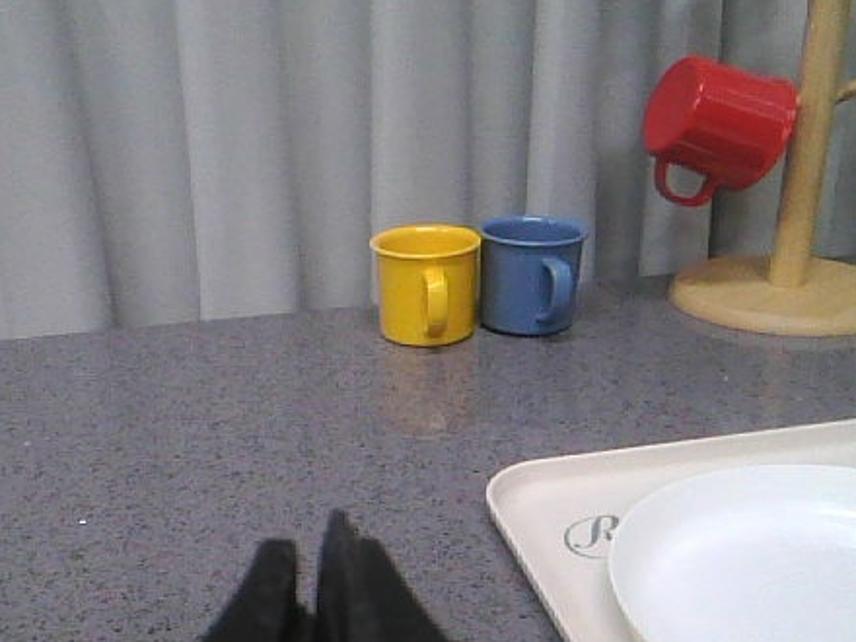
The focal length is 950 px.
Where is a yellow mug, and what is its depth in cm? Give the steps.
Location: (425, 286)
Opposite edges: (380, 285), (477, 285)
Span in pixels = 477 - 380 = 97 px
Actual span ≈ 6.6 cm
Depth = focal length × actual span / span in pixels = 950 × 6.6 / 97 = 64.6 cm
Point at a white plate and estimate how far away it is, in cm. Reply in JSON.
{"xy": [810, 617], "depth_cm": 37.3}
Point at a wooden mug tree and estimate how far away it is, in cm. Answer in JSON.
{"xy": [794, 220], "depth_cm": 67.2}
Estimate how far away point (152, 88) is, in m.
0.68
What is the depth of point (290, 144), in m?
0.71
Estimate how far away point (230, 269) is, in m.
0.73
